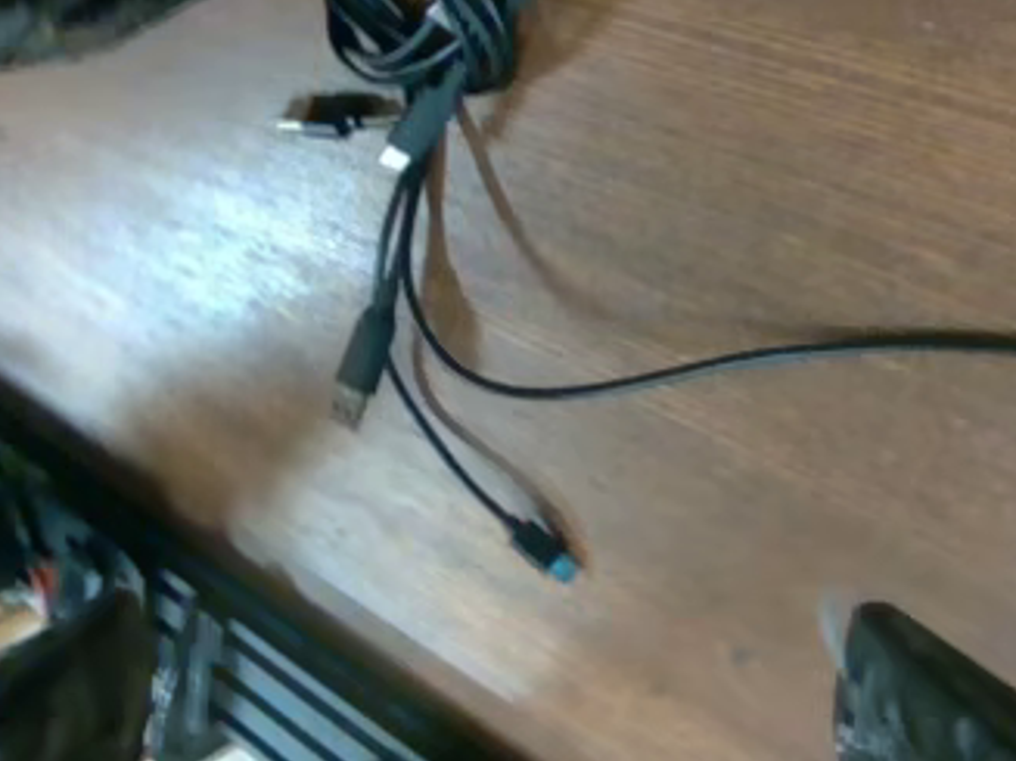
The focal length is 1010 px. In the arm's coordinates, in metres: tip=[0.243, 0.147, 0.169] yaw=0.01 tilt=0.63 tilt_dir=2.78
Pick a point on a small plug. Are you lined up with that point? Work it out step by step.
Small plug: at (365, 358)
Where the gripper would land, going straight down: (931, 297)
Offset right in the picture ≈ -0.177 m
Offset up in the picture ≈ -0.044 m
Picture right, in the arm's axes = (cos(yaw), sin(yaw)) = (cos(0.01), sin(0.01)) = (1.000, 0.010)
Picture up, in the arm's axes = (-sin(yaw), cos(yaw)) = (-0.010, 1.000)
Move = offset right · picture right + offset up · picture up = -0.177 · (1.000, 0.010) + (-0.044) · (-0.010, 1.000) = (-0.177, -0.046) m
Goal = tip + move = (0.243, 0.147) + (-0.177, -0.046) = (0.066, 0.101) m
Distance to move = √((-0.177)² + (-0.046)²) = 0.183 m
Lined up (within 0.02 m)? 0.183 ≥ 0.02, so no
